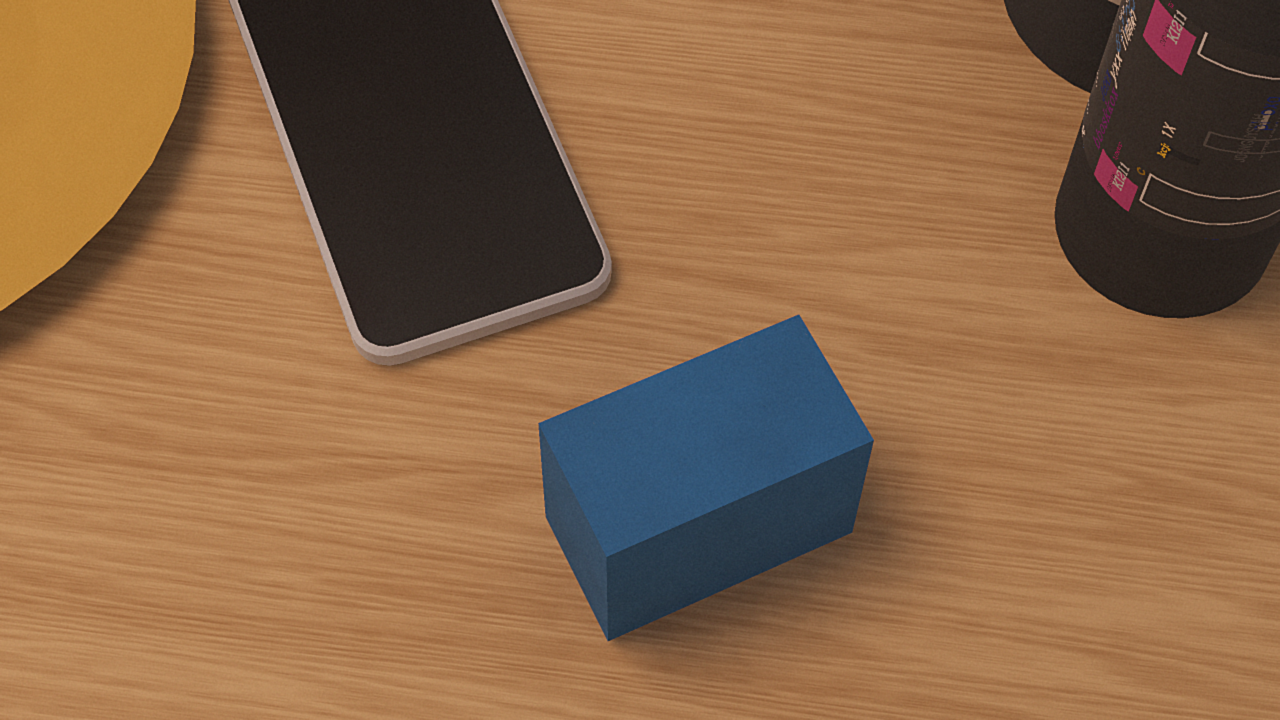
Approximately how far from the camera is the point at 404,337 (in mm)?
548

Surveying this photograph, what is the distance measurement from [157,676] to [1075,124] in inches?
11.54

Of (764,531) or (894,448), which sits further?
(894,448)

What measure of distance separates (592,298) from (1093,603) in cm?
15.3

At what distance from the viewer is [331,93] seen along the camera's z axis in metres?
0.59

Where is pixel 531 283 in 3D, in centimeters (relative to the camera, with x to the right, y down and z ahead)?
(-2.9, -2.0, 55.6)

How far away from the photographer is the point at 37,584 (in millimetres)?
522

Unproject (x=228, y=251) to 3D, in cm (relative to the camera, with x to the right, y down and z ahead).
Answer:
(-11.2, -3.0, 57.0)

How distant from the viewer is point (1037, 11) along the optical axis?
591mm

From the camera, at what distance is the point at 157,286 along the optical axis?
56.5cm

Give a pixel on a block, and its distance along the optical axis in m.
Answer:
[703,475], 0.480 m

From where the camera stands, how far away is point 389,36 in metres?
0.60

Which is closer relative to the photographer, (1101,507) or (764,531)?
(764,531)

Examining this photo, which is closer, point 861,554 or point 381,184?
point 861,554

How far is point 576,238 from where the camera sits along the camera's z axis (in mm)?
563

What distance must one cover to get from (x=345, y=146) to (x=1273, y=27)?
0.25 m

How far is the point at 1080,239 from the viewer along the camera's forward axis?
21.98 inches

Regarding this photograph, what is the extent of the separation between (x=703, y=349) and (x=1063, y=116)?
0.13m
